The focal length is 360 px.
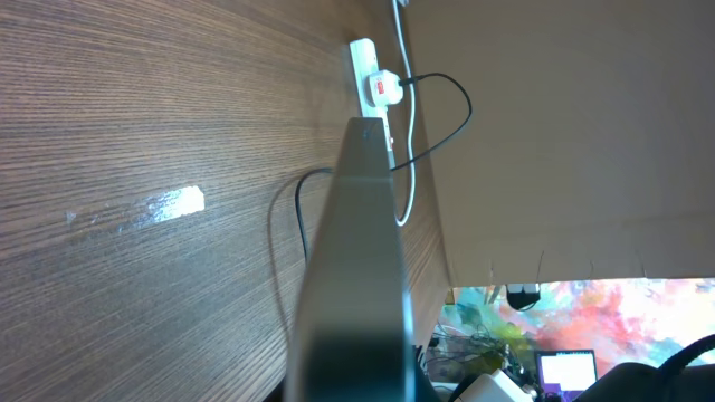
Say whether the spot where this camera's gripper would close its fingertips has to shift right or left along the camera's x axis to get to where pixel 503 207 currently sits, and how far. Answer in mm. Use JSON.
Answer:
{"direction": "right", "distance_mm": 363}

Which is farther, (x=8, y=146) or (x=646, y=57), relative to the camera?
(x=646, y=57)

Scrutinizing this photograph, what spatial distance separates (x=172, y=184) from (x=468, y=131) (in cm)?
78.8

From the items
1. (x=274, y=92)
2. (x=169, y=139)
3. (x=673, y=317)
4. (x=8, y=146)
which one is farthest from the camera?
(x=673, y=317)

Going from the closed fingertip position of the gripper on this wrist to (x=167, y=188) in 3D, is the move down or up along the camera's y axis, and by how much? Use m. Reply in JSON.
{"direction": "up", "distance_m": 0.043}

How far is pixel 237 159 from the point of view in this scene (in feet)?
0.984

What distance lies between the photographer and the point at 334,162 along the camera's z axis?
456mm

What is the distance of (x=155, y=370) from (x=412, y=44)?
89.4 centimetres

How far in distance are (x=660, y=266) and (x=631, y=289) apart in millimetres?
1781

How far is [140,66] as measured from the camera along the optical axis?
0.229m

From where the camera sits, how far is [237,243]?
28.8cm

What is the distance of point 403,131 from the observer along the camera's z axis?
2.490ft

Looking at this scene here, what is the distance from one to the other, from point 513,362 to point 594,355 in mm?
509

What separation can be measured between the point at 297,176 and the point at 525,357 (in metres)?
2.616

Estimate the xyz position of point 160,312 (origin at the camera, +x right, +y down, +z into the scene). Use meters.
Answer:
(-0.122, 0.068, 0.221)

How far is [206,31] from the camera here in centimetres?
28.5

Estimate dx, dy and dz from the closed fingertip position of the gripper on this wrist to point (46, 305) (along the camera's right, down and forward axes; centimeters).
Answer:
(-14.7, 1.5, 7.4)

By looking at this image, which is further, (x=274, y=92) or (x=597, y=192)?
(x=597, y=192)

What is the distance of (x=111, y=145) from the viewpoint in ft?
0.676

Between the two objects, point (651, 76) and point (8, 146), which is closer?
point (8, 146)

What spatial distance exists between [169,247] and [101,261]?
0.138ft

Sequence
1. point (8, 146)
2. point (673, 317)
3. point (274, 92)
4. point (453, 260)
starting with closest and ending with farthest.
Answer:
point (8, 146) < point (274, 92) < point (453, 260) < point (673, 317)

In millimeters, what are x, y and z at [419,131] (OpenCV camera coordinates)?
(148, -172, 882)

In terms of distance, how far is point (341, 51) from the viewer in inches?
20.34

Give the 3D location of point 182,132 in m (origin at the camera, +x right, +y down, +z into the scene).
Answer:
(-0.124, -0.049, 0.253)

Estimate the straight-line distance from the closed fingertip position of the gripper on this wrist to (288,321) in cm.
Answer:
25.8

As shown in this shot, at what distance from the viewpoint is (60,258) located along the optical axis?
17.7 centimetres
